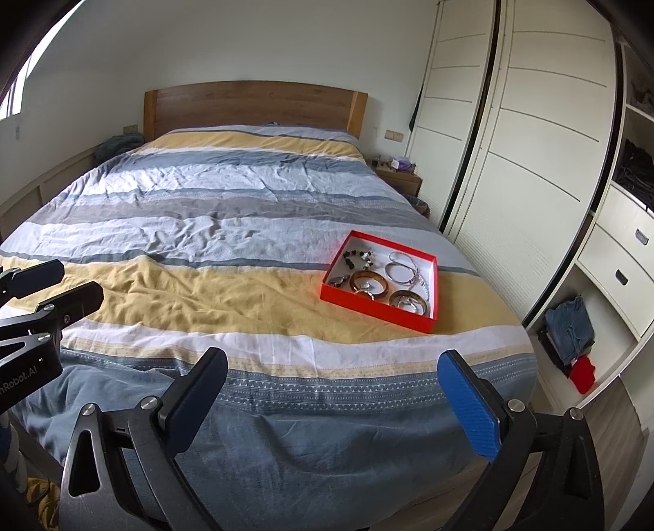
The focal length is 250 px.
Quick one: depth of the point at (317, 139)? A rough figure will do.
Roughly 60 inches
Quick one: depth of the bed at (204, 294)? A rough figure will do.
Roughly 15 inches
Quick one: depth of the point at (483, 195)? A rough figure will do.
Roughly 48 inches
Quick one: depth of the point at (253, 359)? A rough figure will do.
Roughly 12 inches
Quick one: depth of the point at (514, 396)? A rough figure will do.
Roughly 13 inches
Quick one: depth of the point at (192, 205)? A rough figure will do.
Roughly 25 inches
